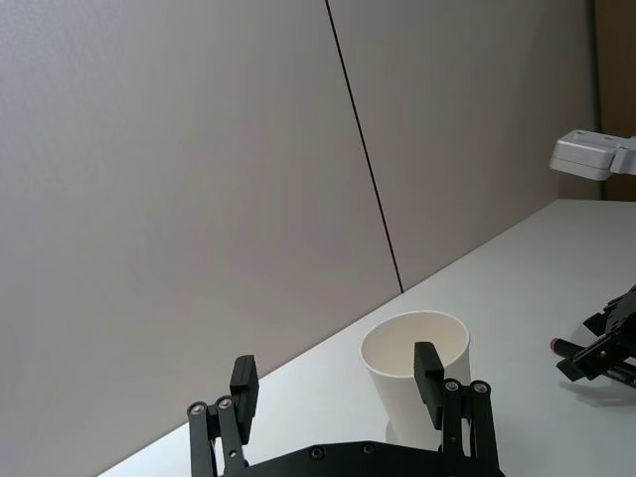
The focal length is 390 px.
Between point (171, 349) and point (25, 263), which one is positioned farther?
point (171, 349)

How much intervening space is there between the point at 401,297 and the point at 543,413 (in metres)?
0.284

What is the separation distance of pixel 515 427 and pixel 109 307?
1.369 feet

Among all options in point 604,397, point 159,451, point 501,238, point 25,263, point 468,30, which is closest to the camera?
point 604,397

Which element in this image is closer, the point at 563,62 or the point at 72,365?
the point at 72,365

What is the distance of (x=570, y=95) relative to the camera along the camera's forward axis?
2.458 feet

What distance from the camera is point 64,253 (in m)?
0.396

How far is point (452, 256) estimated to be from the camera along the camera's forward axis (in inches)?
26.41

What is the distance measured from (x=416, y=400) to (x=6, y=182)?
1.357 ft

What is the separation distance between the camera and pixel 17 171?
36.9cm

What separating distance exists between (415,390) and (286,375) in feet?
0.865

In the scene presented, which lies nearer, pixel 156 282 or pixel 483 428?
pixel 483 428

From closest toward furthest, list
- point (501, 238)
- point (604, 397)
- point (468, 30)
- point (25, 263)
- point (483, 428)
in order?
point (483, 428)
point (604, 397)
point (25, 263)
point (468, 30)
point (501, 238)

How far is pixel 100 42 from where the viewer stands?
15.37 inches

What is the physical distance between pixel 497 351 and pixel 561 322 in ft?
0.288

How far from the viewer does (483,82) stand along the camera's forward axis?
641 mm

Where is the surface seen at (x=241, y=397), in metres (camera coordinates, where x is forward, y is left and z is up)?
(0.162, 0.033, -0.068)

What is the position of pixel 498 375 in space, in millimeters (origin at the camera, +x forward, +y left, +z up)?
(399, -183, -147)

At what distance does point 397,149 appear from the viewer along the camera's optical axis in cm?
58.5

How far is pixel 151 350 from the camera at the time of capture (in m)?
0.451

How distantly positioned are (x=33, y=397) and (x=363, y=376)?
350mm

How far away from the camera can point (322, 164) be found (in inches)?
20.87

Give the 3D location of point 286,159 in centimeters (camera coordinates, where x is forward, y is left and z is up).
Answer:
(50.4, 4.3, 9.4)
